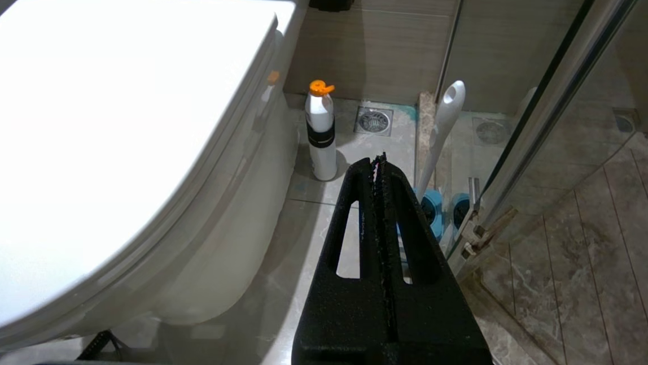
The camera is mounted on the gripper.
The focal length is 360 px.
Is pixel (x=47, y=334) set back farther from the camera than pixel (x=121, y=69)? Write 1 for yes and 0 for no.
0
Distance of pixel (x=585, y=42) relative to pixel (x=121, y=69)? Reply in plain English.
~49.2cm
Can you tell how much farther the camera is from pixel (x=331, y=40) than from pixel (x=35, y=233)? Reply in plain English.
It's 54.1cm farther away.
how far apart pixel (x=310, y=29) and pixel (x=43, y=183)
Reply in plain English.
Somewhere around 66.2cm.
